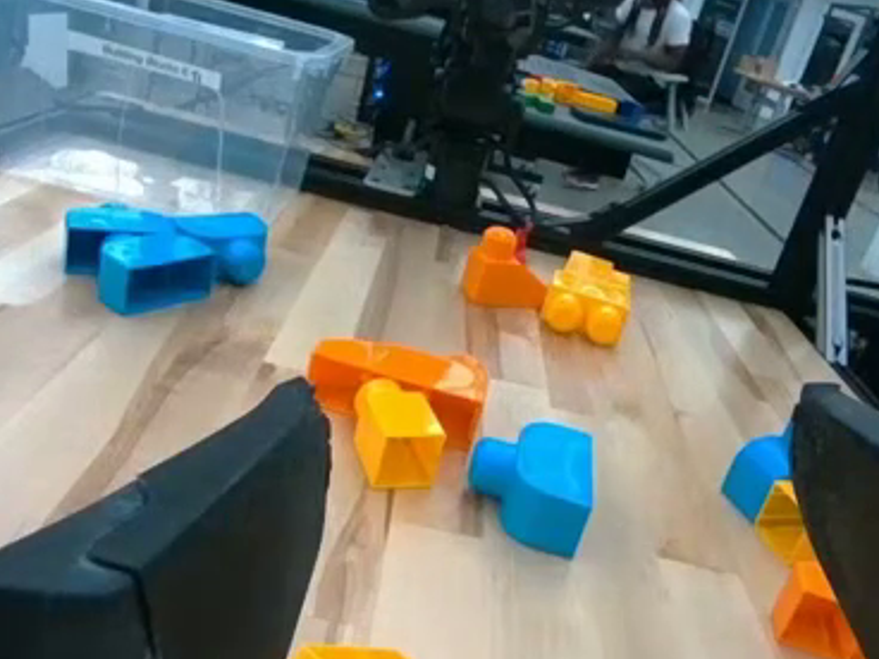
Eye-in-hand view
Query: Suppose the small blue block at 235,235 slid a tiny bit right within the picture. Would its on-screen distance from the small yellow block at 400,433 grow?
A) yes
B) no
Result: B
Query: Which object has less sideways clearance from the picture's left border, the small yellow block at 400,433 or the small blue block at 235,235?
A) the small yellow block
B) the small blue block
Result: B
